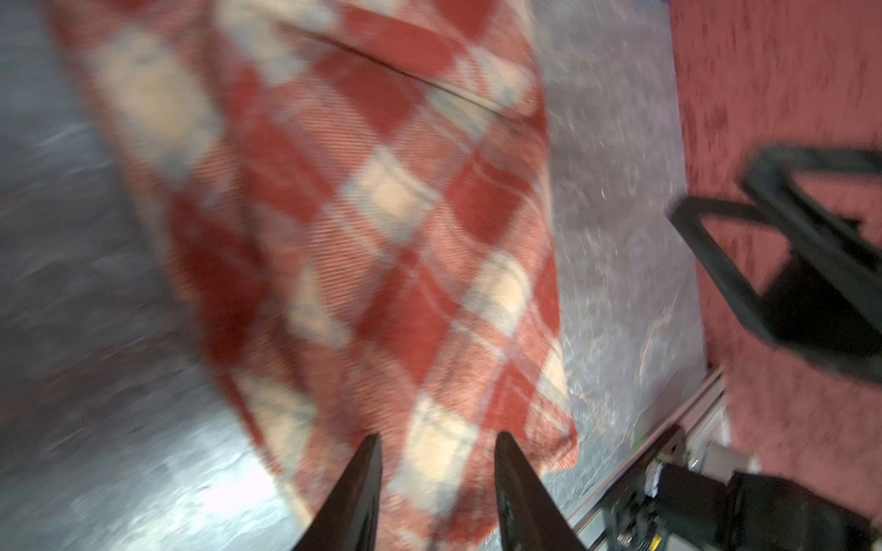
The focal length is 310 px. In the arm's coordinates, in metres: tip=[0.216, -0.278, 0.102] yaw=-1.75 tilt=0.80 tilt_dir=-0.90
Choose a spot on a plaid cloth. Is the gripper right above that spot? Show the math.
Plaid cloth: at (326, 136)
Spot straight below the gripper: (369, 408)
Error right in the image ≈ -0.017 m
Error up in the image ≈ 0.119 m
Image right, in the arm's axes = (cos(yaw), sin(yaw)) = (cos(-1.75), sin(-1.75)) = (-0.178, -0.984)
Image up, in the arm's axes = (-sin(yaw), cos(yaw)) = (0.984, -0.178)
Move = error right × image right + error up × image up = -0.017 × (-0.178, -0.984) + 0.119 × (0.984, -0.178) = (0.120, -0.004) m
Goal = tip + move = (0.216, -0.278) + (0.120, -0.004) = (0.336, -0.282) m
Length of the move = √(0.120² + (-0.004)²) = 0.120 m
Lined up (within 0.02 m)? 0.120 ≥ 0.02, so no
